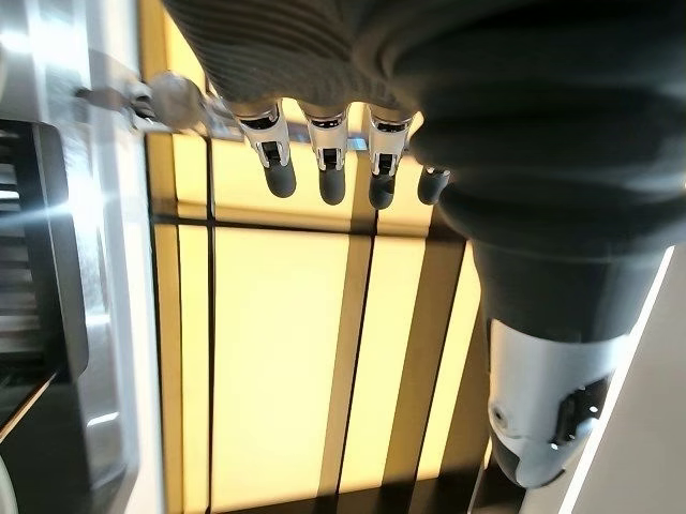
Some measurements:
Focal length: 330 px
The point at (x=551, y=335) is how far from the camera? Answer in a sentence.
The point at (x=551, y=335) lies at roughly 62 millimeters from the camera.

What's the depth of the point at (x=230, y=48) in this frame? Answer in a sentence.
Measured from the camera, the point at (x=230, y=48) is 68 millimeters away.

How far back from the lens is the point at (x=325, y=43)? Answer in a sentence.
From where the picture was taken, the point at (x=325, y=43) is about 63 millimeters away.

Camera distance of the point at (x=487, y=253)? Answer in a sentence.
The z-distance from the camera to the point at (x=487, y=253) is 61 millimeters.

